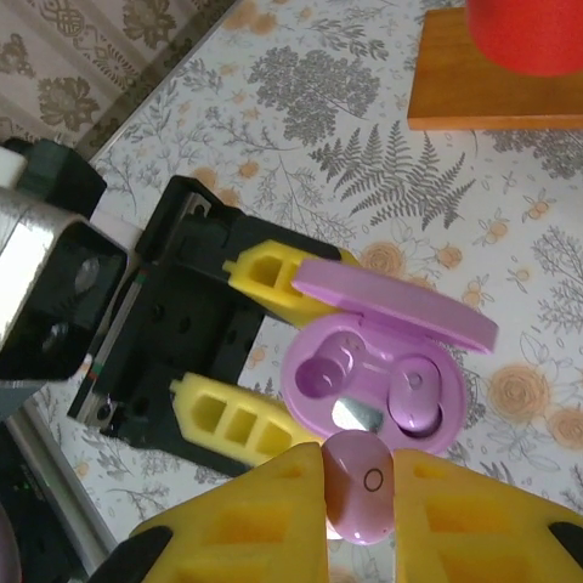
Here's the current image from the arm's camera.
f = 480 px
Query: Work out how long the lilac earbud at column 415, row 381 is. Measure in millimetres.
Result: about 23 millimeters
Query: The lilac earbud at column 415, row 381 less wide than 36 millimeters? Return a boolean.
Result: true
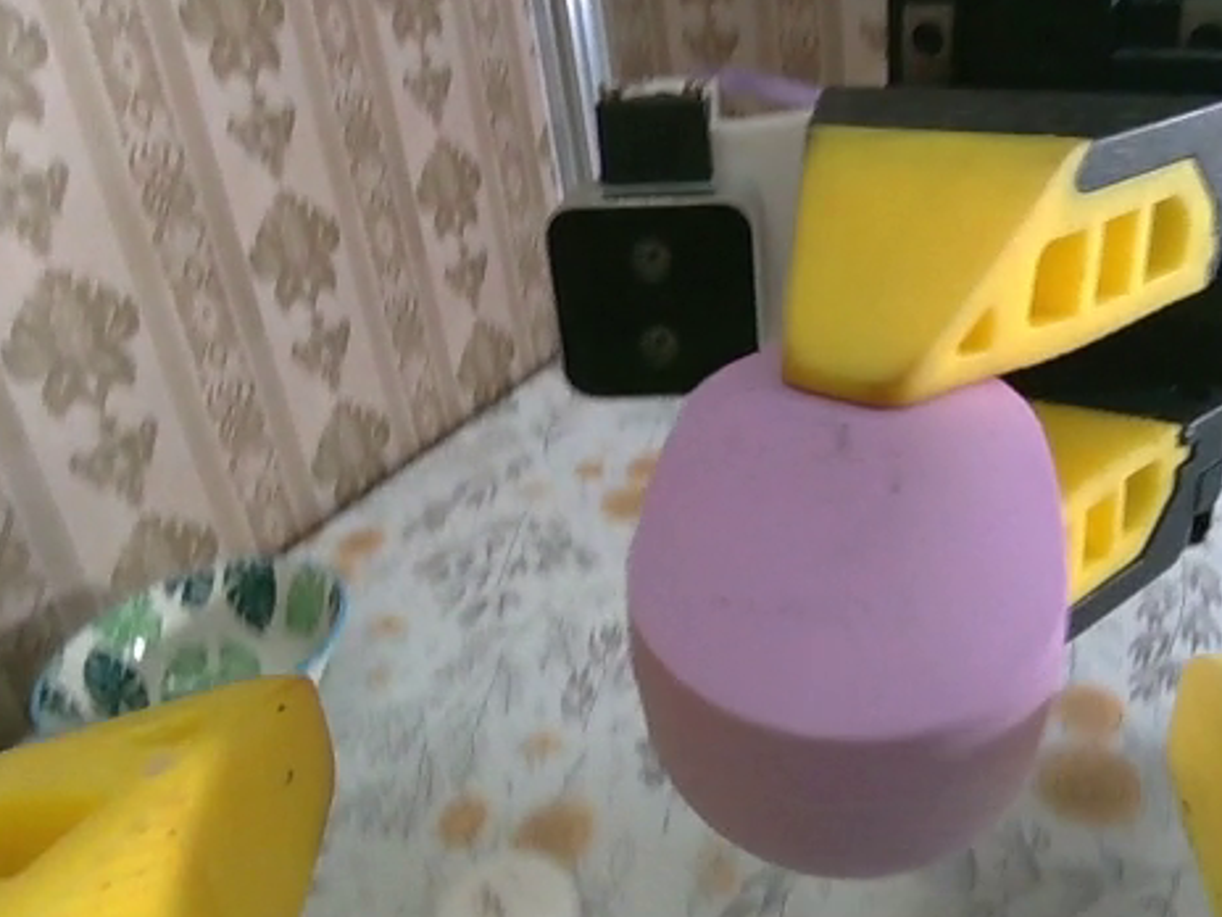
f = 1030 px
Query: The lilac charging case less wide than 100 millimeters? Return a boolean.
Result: true
